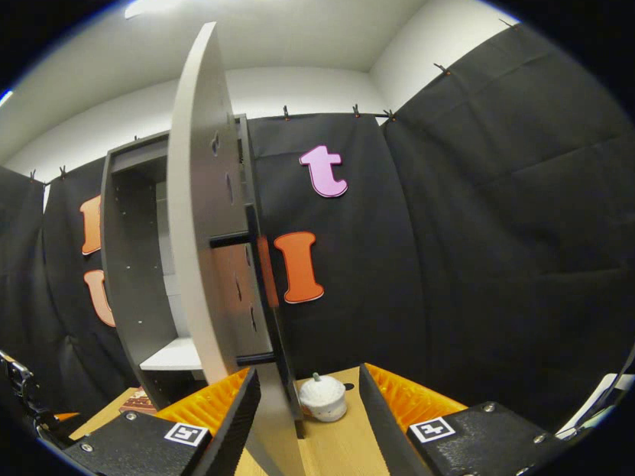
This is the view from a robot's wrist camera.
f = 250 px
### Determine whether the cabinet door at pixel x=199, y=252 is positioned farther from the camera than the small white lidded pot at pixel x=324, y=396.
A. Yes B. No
B

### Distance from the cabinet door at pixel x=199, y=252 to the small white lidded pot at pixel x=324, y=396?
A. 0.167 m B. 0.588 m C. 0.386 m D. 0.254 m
B

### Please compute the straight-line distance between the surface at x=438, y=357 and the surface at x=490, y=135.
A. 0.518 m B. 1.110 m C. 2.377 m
B

